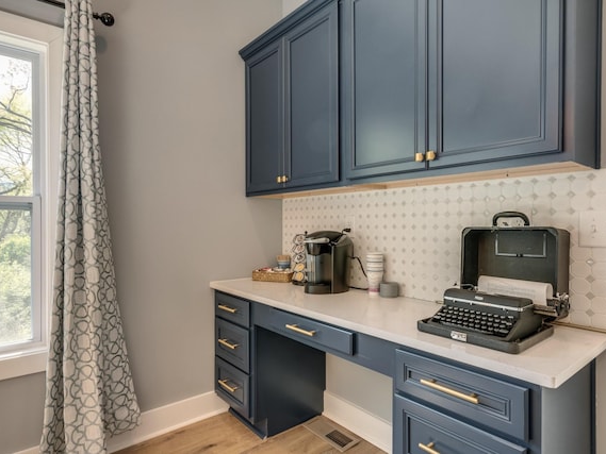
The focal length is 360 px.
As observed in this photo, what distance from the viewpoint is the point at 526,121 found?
1.15 meters

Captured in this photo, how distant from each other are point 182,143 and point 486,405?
2042mm

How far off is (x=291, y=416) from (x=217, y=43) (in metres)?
2.42

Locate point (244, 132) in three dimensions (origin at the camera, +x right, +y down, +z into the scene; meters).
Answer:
(-0.41, -0.66, 2.49)

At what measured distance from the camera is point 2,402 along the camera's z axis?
66.4 inches

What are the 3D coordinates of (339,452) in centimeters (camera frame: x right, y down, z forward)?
(20, 122, 192)

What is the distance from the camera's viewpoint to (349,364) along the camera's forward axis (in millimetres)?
2158

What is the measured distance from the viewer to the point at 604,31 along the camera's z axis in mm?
1232

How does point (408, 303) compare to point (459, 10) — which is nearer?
point (459, 10)

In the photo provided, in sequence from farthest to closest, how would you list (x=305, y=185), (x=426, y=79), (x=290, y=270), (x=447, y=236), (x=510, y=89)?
1. (x=290, y=270)
2. (x=305, y=185)
3. (x=447, y=236)
4. (x=426, y=79)
5. (x=510, y=89)

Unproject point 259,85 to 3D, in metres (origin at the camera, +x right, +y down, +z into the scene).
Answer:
(-0.29, -0.94, 2.36)

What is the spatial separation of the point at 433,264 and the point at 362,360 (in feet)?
2.09

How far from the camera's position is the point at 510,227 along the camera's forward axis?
1.33 m

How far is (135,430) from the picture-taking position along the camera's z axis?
6.62 ft

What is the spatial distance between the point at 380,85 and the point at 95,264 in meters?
1.59

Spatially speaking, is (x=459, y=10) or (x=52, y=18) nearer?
(x=459, y=10)

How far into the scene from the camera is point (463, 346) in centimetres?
109

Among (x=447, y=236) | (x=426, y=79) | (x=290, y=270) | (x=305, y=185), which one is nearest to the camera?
(x=426, y=79)

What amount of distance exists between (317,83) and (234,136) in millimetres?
780

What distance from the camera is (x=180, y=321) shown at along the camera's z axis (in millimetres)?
2212

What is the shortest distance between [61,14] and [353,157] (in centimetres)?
161

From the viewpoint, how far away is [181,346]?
2214 millimetres

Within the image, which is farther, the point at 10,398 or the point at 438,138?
the point at 10,398
